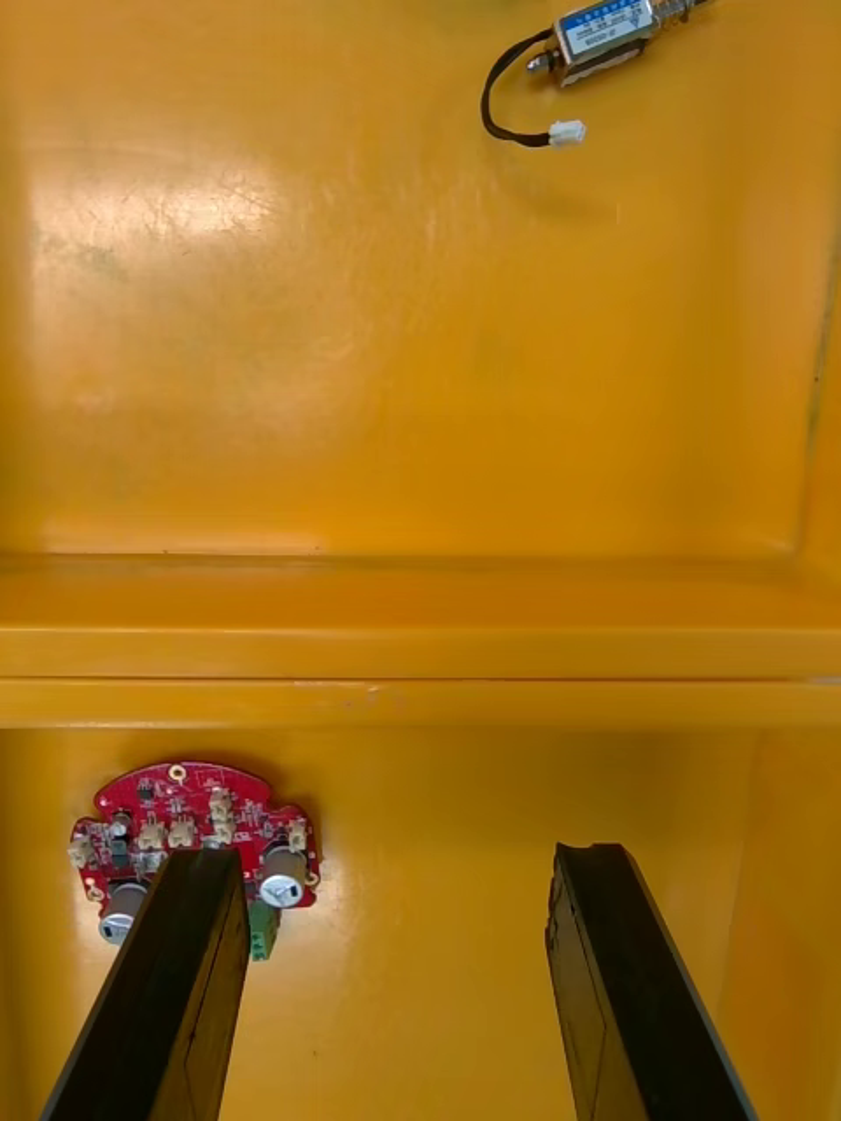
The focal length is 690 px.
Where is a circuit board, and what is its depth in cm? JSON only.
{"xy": [139, 824], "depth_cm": 25.3}
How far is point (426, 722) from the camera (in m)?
0.197
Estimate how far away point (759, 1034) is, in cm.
27.6
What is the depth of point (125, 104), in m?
0.217
